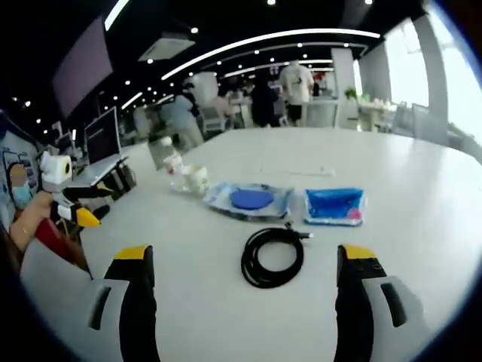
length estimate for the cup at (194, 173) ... 0.09 meters
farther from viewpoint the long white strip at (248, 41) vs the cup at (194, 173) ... the long white strip
